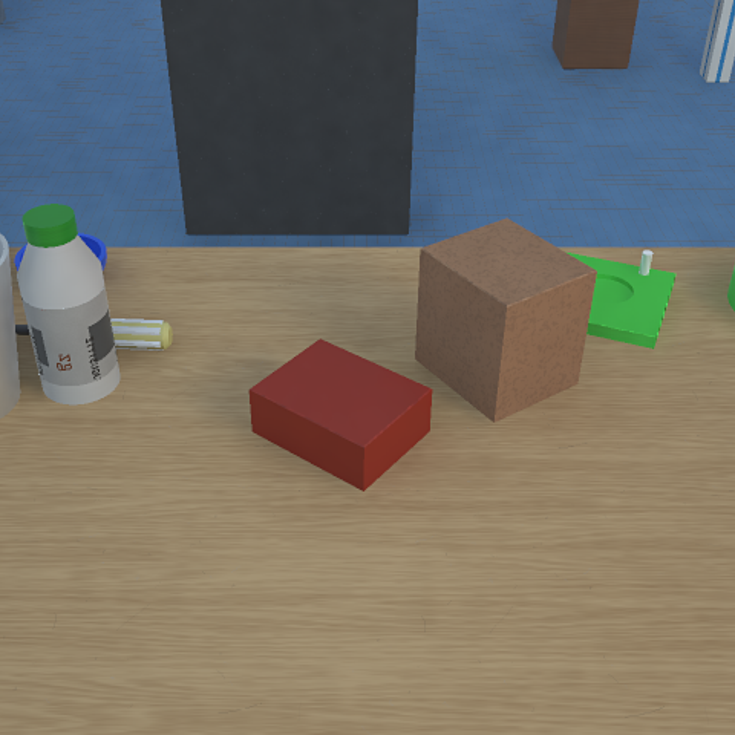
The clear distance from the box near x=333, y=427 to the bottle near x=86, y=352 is 10.3cm.
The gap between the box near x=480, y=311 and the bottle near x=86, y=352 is 19.7cm.
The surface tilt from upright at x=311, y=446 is 0°.
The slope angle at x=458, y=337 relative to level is 90°.
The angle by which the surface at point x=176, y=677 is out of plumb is 90°.
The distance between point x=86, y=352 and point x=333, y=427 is 16.8cm.
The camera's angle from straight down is 54°.
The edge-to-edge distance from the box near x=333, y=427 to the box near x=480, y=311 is 3.8cm.
